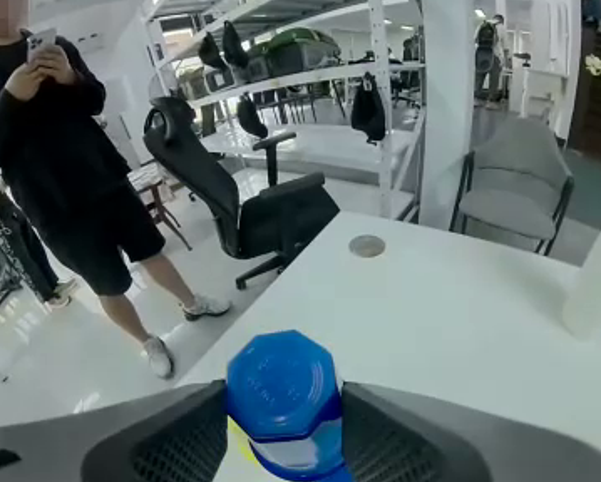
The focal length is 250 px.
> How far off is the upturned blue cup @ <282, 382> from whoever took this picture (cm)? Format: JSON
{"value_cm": 10.0}
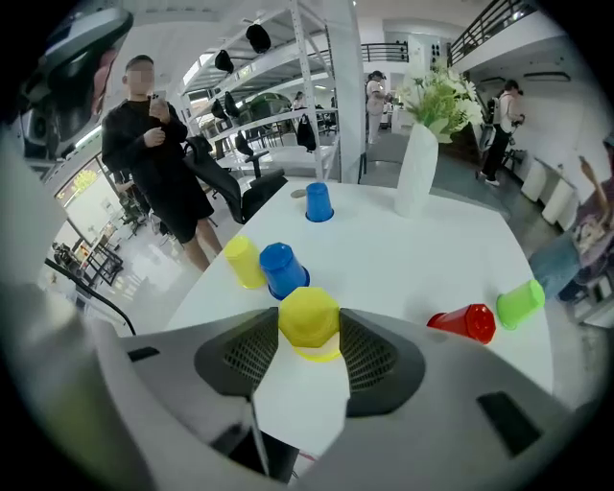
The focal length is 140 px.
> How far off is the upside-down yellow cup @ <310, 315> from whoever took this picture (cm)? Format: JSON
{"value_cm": 10.4}
